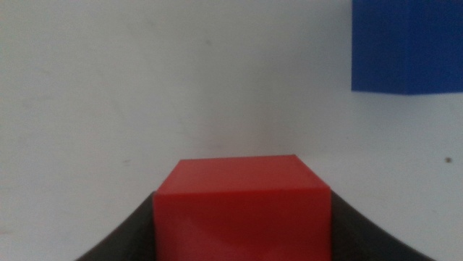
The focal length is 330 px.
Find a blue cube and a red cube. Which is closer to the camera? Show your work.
Blue cube: pixel (407, 31), depth ~ 12.9 cm
Red cube: pixel (243, 206), depth ~ 10.4 cm
Compare the depths: 10.4 < 12.9
Closer to the camera: red cube
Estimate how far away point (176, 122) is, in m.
0.17
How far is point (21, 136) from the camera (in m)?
0.17
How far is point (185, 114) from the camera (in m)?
0.17
